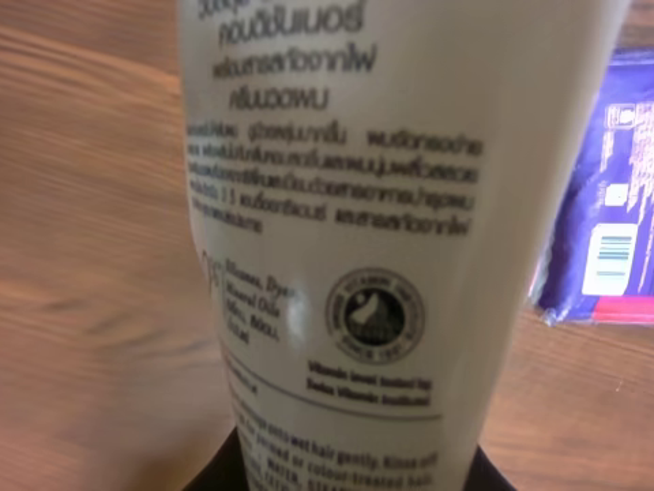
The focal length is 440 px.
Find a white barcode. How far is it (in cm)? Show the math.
Position in the image: (608, 259)
Opposite edges: (604, 294), (615, 224)
Apparent span = sqrt((615 - 604)**2 + (294 - 224)**2) = 71 px
Real span ~ 3.3 cm
Depth = focal length * real span / apparent span = 440 * 3.3 / 71 = 20.5 cm
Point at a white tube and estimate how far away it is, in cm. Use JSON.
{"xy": [387, 113], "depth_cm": 4.8}
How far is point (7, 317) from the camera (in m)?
0.305
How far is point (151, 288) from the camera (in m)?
0.290
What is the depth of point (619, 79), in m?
0.186
